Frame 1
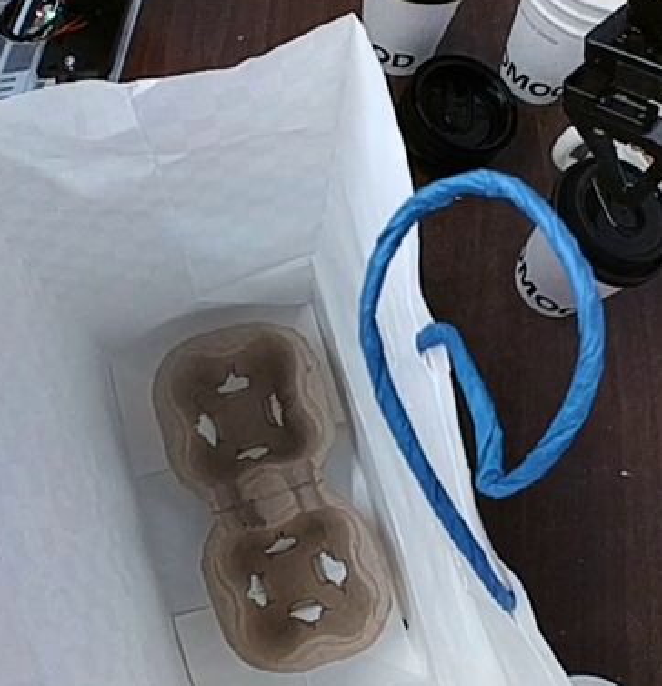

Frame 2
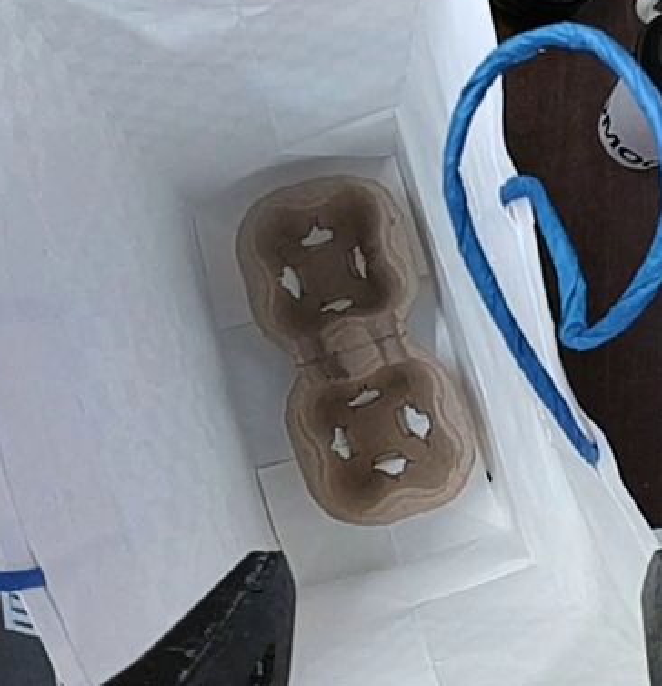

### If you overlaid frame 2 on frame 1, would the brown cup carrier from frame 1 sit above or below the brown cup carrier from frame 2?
Below

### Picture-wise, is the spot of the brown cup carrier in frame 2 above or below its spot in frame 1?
Above

